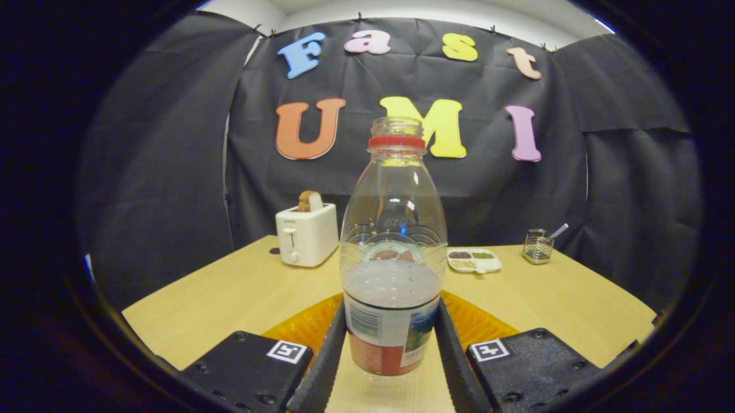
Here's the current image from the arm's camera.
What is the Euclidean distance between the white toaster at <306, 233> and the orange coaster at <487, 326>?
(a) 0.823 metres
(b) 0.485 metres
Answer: (b) 0.485 metres
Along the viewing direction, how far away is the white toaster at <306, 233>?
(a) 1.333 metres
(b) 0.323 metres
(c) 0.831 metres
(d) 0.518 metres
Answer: (d) 0.518 metres
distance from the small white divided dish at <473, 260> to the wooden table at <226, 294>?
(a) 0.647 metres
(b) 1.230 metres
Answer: (a) 0.647 metres
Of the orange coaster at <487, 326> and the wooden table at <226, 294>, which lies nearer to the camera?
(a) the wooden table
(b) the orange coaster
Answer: (b) the orange coaster
